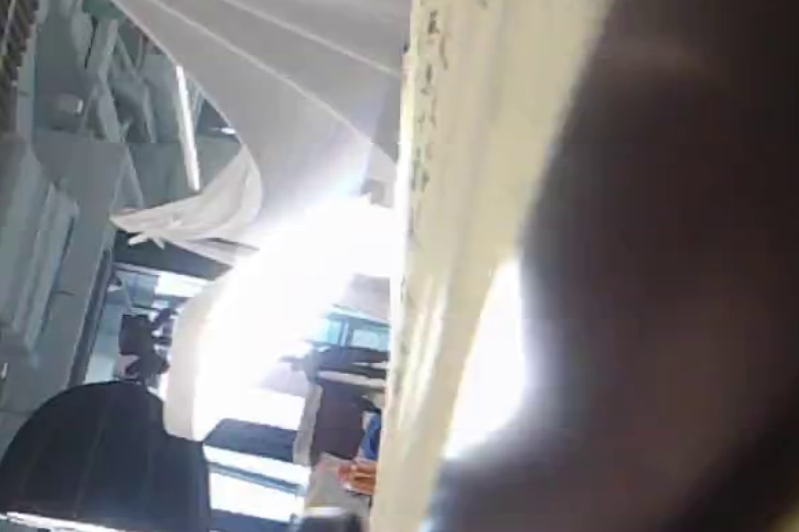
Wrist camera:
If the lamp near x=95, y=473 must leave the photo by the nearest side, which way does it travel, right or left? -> Left.
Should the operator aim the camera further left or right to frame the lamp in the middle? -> Left.
